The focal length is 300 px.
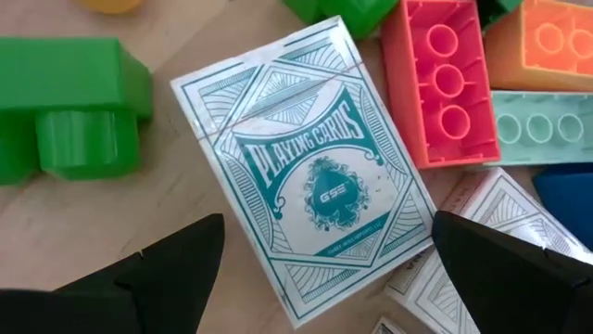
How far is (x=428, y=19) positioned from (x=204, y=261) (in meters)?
0.128

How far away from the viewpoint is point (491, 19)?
0.120m

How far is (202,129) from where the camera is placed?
0.323ft

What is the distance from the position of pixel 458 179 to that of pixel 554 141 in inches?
1.70

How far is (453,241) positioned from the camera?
0.094 m

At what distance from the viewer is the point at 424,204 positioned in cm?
11.1

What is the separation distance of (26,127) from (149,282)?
74 mm

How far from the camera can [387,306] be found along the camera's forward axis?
0.129m

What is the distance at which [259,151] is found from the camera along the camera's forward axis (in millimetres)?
100

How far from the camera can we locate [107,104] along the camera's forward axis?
0.089 m

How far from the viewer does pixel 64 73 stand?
8.6cm

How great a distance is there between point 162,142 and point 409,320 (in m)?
0.128

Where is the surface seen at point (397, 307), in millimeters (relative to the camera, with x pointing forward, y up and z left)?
(130, -60, -43)

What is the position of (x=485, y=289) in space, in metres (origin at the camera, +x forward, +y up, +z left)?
(0.080, -0.032, -0.050)

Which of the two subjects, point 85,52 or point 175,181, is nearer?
point 85,52

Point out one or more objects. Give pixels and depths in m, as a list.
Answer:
- green block (70, 106): 0.087 m
- pack (310, 167): 0.103 m
- coral brick (435, 83): 0.114 m
